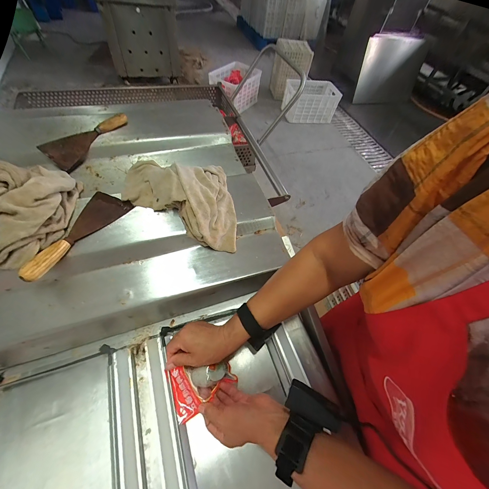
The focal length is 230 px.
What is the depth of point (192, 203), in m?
0.46
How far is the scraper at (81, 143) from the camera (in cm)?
57.5
